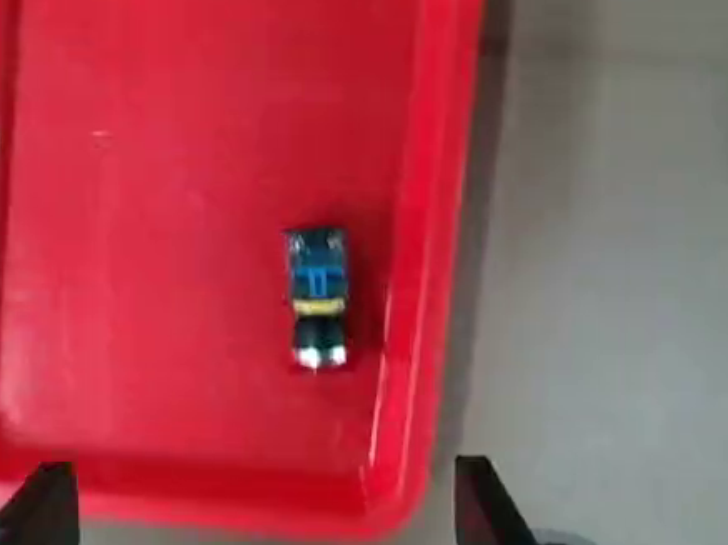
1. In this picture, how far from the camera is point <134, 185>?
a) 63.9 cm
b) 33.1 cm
b
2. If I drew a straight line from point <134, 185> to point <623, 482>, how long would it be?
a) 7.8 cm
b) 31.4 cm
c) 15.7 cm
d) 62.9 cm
b
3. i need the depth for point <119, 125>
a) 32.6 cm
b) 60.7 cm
a
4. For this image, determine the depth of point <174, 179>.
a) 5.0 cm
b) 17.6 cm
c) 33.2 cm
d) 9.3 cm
c
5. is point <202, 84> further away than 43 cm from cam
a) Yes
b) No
b
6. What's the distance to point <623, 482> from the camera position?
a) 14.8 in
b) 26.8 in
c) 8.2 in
a
